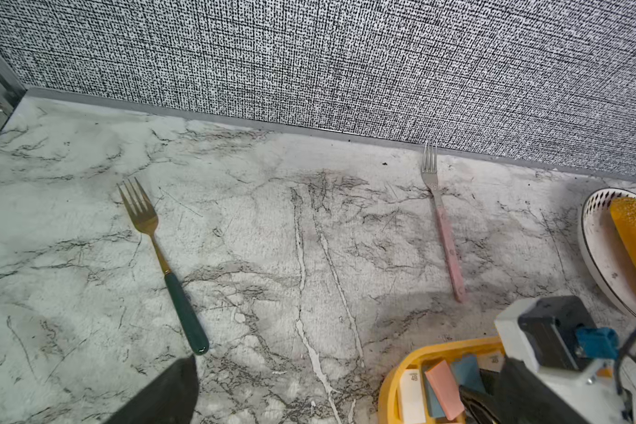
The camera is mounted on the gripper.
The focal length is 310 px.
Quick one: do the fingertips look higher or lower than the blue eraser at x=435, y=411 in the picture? Higher.
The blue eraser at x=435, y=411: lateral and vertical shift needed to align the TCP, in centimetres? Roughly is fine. 9 right, 22 down
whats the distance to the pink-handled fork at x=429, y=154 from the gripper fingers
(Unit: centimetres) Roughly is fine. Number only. 40
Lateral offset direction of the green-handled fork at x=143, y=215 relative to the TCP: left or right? left
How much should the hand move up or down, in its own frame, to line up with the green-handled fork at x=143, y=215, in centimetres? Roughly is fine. 8 down
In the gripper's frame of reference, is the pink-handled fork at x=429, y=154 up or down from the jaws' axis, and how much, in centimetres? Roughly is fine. 6 down
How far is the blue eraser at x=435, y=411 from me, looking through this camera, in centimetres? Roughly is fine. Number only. 29
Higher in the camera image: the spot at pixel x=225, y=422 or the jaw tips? The jaw tips.
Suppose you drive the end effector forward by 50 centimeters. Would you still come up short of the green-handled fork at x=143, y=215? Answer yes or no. No.
